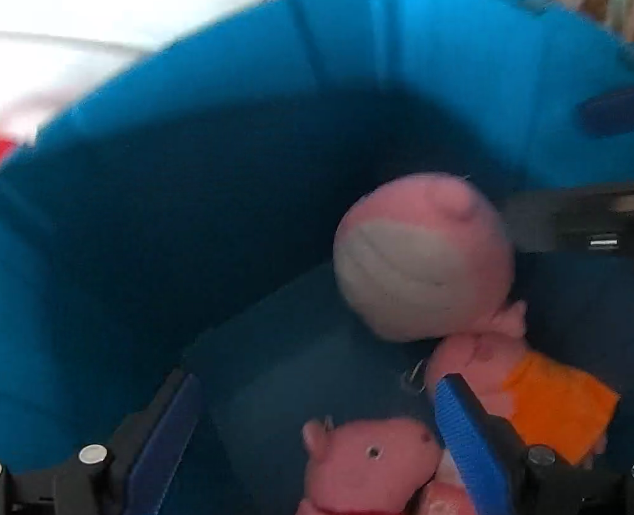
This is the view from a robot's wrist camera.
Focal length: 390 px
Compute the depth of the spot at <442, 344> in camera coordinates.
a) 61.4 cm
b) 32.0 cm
b

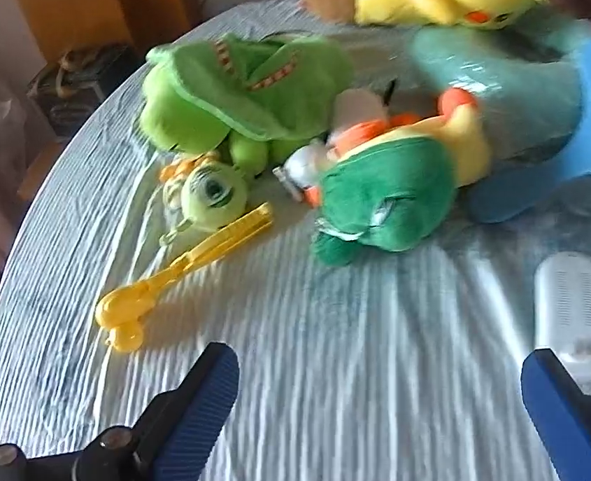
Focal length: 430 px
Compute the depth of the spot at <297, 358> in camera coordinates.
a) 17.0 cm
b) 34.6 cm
b

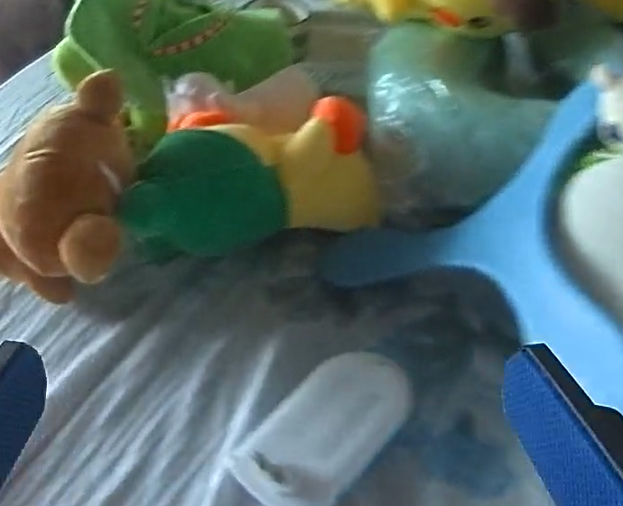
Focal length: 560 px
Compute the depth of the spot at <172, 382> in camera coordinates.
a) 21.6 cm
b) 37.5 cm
b

